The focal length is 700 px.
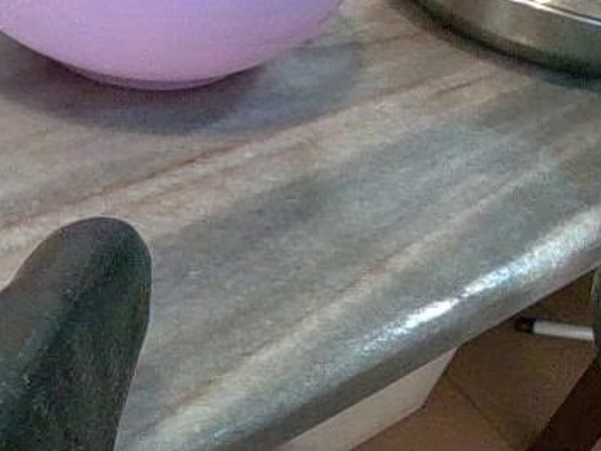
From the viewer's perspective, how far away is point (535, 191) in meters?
0.22

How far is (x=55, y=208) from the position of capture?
172 mm

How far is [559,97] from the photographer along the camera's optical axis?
26.9 cm

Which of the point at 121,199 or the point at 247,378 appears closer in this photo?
the point at 247,378

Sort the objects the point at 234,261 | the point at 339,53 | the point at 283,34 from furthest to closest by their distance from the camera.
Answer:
the point at 339,53
the point at 283,34
the point at 234,261

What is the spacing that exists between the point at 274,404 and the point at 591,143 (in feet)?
0.55

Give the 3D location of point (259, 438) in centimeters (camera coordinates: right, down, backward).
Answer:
(-0.8, 4.4, -14.1)

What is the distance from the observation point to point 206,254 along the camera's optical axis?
0.17m

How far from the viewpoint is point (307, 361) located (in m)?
0.15

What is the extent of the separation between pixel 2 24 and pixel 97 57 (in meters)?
0.03

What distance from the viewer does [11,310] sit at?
0.07 m

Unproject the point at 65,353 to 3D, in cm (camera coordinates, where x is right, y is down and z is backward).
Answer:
(-2.4, 1.3, -7.0)

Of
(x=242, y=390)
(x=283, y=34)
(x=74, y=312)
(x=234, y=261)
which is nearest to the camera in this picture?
(x=74, y=312)

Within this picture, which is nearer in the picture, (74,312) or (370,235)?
(74,312)

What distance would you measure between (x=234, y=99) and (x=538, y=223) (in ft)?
0.34

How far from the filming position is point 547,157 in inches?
9.26

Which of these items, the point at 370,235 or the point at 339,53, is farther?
the point at 339,53

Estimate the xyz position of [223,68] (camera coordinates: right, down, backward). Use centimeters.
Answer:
(-2.2, -4.5, -20.0)

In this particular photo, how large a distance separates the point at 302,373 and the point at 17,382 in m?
0.09

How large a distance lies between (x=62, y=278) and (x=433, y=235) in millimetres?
130

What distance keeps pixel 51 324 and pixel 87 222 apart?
2.7 centimetres

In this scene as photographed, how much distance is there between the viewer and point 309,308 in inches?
6.42

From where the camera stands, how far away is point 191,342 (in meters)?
0.15
